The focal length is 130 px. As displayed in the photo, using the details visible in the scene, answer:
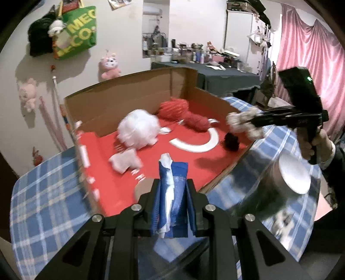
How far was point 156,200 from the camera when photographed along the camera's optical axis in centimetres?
8.9

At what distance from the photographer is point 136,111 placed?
262mm

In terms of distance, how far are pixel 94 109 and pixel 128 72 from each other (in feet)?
3.320

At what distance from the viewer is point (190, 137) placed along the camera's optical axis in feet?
1.037

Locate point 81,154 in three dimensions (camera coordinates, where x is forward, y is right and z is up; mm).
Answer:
(200, -166, -10)

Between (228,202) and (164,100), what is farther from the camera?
(164,100)

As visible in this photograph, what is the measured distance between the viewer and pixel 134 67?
1021 mm

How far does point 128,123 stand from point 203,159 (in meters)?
0.166

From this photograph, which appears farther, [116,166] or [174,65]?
[174,65]

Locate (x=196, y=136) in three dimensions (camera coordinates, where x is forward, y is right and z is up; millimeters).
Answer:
(322, 58, 33)

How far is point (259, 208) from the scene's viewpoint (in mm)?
134

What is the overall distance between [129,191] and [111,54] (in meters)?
1.145

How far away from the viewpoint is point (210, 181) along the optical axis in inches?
8.05

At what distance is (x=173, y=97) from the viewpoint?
1.253ft

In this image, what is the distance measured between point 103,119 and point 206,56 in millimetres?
1371

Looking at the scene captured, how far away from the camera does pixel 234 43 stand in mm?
1273

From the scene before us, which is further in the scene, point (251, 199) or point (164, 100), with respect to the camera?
point (164, 100)

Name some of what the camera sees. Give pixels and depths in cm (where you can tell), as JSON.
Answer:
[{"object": "blue-and-white cloth", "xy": [170, 194], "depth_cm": 10.6}, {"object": "green bag", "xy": [75, 32]}, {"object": "pink curtain", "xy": [306, 49]}, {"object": "blue plaid cloth", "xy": [47, 194]}]
